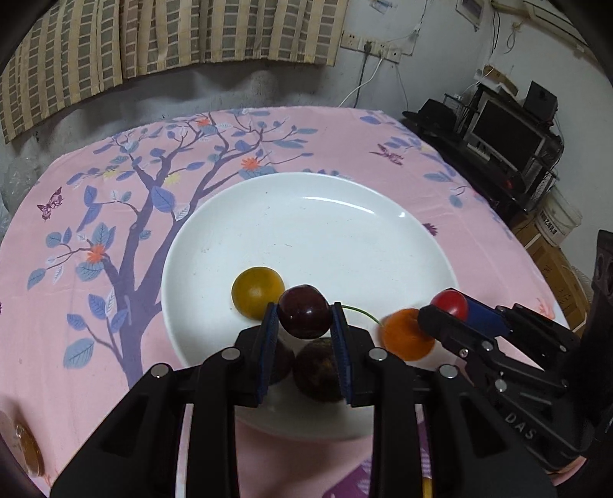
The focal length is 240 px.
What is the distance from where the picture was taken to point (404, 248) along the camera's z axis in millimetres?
240

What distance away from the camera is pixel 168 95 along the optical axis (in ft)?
2.060

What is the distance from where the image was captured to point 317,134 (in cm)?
40.5

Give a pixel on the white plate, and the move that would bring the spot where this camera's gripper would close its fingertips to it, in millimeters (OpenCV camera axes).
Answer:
(345, 230), offset (45, -58, 118)

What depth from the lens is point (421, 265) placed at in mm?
224

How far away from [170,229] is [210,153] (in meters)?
0.155

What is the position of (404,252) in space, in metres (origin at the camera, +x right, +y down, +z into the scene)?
(0.108, 0.000, 0.238)

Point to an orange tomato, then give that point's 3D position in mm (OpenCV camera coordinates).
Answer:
(406, 337), at (72, 59, 145)

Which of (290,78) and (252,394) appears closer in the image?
(252,394)

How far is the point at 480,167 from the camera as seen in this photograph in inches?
29.18

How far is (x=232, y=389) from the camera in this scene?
2.56 inches

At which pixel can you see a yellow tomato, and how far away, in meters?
[258, 292], 0.152 meters

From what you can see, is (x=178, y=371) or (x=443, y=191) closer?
(x=178, y=371)

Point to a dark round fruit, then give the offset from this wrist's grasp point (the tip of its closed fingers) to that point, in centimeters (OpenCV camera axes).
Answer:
[316,374], offset (0.8, 3.9, -0.1)

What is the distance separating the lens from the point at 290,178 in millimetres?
253

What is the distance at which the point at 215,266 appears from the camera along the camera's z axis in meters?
0.194

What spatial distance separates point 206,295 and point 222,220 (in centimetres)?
7.6

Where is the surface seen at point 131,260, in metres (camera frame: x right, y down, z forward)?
(-0.167, 0.008, 0.185)

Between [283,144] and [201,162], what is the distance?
13.9 cm

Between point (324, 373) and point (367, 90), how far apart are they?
1160mm

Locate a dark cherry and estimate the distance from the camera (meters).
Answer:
(304, 311), 0.108 meters

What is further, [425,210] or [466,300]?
[425,210]
